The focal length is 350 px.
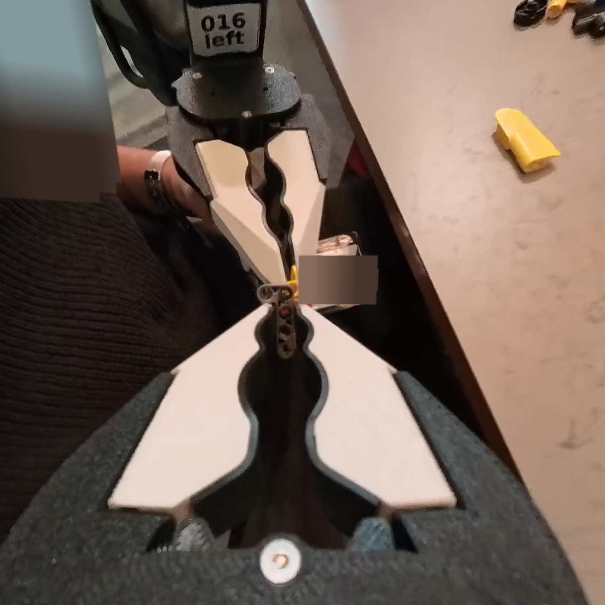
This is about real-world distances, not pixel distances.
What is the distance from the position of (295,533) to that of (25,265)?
229 mm

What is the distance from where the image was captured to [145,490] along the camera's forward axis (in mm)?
61

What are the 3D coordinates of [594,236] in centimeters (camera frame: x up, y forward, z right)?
(2.5, 15.4, 12.1)

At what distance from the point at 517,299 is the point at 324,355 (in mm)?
98

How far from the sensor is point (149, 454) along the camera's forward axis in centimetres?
6.8

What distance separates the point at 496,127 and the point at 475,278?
0.299 feet

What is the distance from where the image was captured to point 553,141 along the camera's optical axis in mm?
183

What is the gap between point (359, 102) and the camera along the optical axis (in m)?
0.243

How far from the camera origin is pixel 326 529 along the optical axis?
8.63 inches

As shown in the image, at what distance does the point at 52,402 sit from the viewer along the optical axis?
0.598 ft

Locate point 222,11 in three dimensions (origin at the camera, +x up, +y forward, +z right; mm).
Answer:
(148, 199, -42)

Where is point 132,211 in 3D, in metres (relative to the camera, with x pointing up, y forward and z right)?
(0.082, 0.335, -0.161)

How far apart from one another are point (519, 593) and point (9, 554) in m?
0.080

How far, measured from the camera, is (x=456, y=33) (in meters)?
0.244

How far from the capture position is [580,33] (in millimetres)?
209

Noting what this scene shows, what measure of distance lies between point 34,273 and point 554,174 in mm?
266

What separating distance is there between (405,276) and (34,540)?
24.8 centimetres

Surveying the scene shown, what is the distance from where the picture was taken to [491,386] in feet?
0.450
